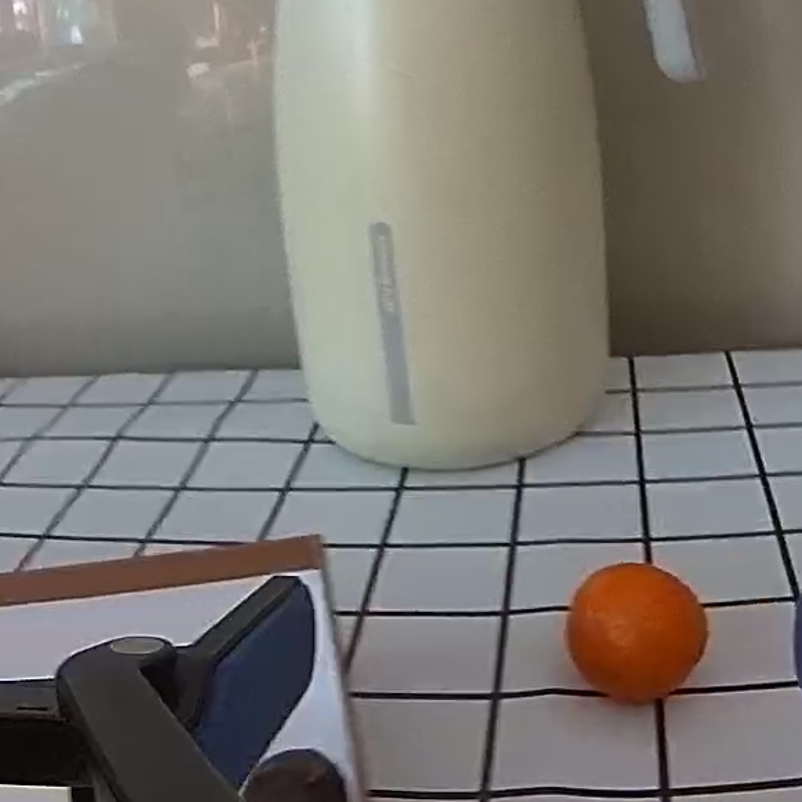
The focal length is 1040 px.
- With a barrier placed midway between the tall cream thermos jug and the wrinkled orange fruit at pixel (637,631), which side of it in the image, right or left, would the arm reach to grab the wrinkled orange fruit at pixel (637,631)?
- Right
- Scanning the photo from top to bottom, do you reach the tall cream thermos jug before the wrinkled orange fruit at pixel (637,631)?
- Yes
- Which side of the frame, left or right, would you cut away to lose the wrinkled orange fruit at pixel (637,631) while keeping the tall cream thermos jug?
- Right
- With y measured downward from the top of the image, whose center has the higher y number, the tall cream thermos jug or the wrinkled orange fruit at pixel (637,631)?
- The wrinkled orange fruit
